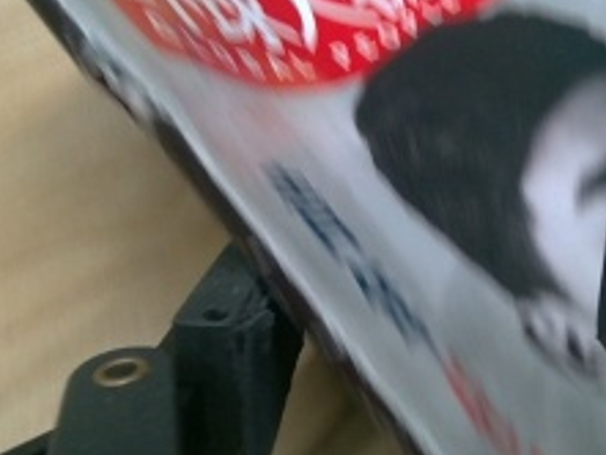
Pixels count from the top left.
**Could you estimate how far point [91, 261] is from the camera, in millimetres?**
138 mm

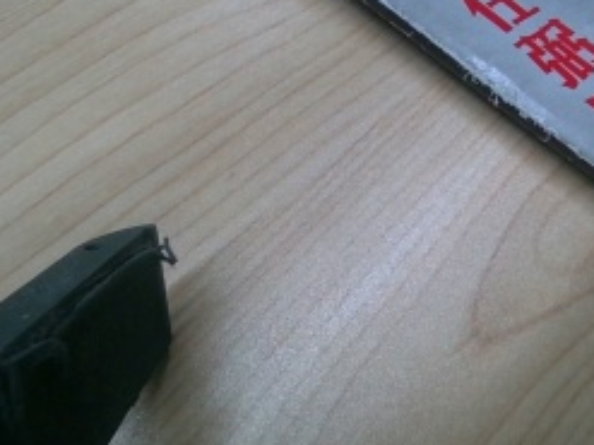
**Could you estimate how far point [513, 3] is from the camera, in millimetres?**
120 mm

